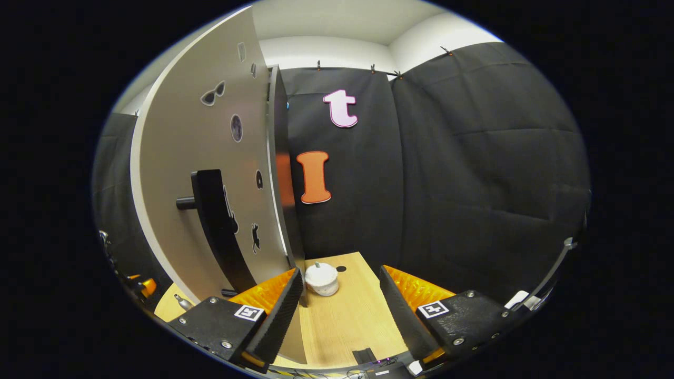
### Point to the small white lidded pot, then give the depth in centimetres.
column 322, row 278, 17.1cm

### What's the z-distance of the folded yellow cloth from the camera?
I don't see any folded yellow cloth in this image.

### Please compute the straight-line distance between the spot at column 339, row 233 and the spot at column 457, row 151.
~25.0cm

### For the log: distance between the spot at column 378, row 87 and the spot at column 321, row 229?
Around 32.4cm.

